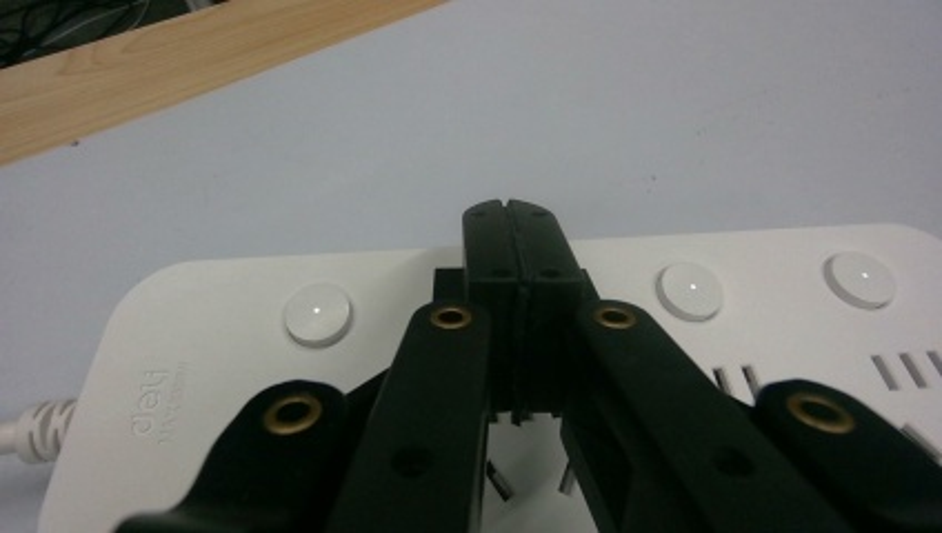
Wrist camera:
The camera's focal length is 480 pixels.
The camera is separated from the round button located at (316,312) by 10.5 cm.
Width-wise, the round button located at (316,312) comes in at 1.4 cm.
